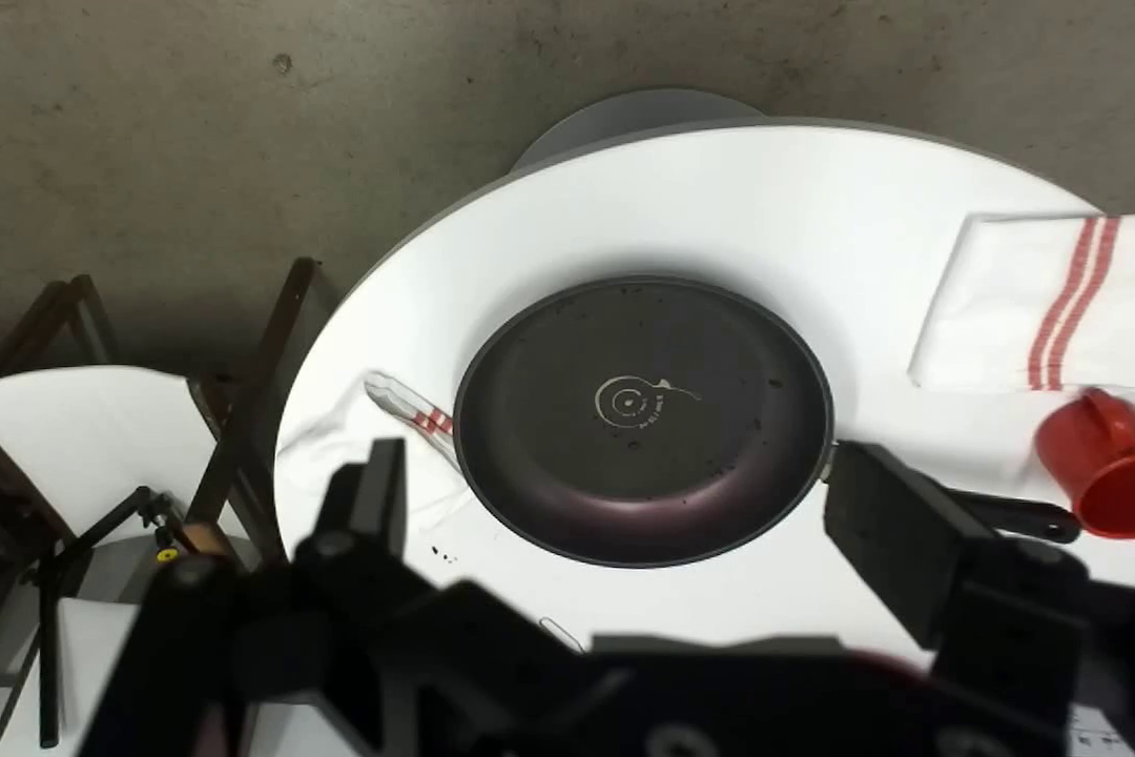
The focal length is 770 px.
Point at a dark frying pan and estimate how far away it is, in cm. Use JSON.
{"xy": [643, 403], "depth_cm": 71.0}
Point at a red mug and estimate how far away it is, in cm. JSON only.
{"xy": [1087, 440], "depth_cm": 61.7}
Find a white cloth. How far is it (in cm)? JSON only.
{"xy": [1031, 329], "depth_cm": 60.0}
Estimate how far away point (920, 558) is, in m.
0.131
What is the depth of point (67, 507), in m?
1.492
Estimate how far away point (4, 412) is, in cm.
130.3
